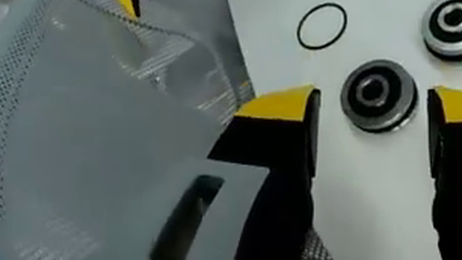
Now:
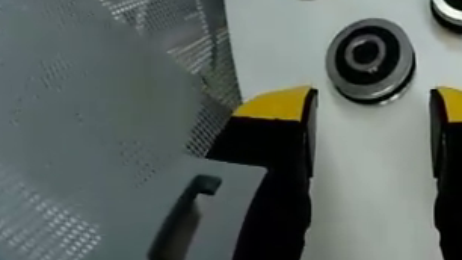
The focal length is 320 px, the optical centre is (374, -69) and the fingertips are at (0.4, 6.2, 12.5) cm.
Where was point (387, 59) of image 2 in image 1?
[391, 93]
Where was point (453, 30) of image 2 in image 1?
[447, 60]
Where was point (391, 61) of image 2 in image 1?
[395, 94]
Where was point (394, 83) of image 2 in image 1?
[400, 112]
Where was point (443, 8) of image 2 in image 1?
[434, 42]
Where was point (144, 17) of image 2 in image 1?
[166, 78]
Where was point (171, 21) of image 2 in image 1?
[193, 80]
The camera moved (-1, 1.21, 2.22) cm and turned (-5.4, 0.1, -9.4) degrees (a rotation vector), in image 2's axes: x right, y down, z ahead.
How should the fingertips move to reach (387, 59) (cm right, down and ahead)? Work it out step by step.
Same point in image 1: (391, 93)
Lens distortion: too large to triangulate
Estimated depth ≈ 13.5 cm
Right of the camera ≈ 0.6 cm
Down from the camera ≈ 5.7 cm
Offset = (right, down, depth) - fingertips = (0.6, 5.7, 13.5) - (0.4, 6.2, 12.5) = (0.2, -0.5, 1.0) cm
Would the fingertips close on that exact spot? maybe
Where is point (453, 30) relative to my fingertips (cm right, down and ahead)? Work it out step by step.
Same point in image 1: (447, 60)
Lens distortion: noticeable, but triangulation still works here
Corrected for the turn = (447, 60) rotated by (5.4, -0.1, 9.4) degrees = (425, 36)
Disparity in x = 425 - 453 = -28 px
Pixels from centre = 425 - 374 = 51 px
Depth = (focal length · move right - pixels from centre · move ahead) / disparity = (320 · (-1) - 51 · 2.22) / (-28) = (-320 - 113.22) / (-28) = -433.22 / (-28) = 15.5 cm
Right of the camera ≈ 4.0 cm
Down from the camera ≈ 5.1 cm
Offset = (right, down, depth) - fingertips = (4.0, 5.1, 15.5) - (0.4, 6.2, 12.5) = (3.6, -1.1, 3.0) cm
Would the fingertips close on that exact spot? no
